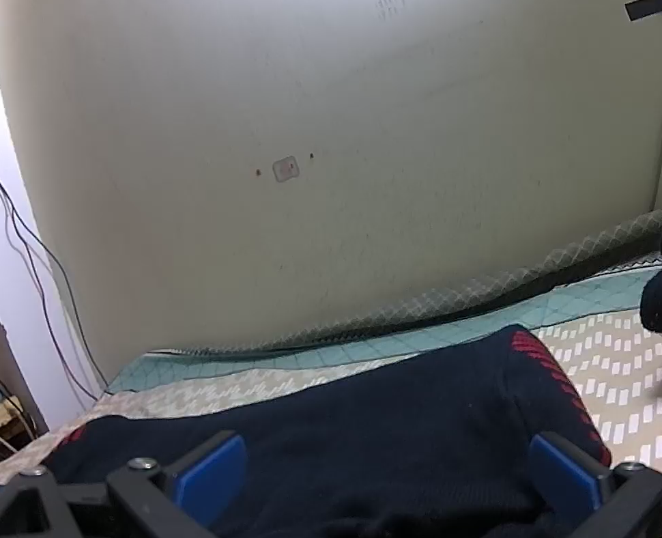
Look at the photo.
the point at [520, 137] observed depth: 49.3 cm
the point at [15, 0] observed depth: 80.7 cm
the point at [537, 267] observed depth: 46.5 cm
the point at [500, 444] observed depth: 18.4 cm
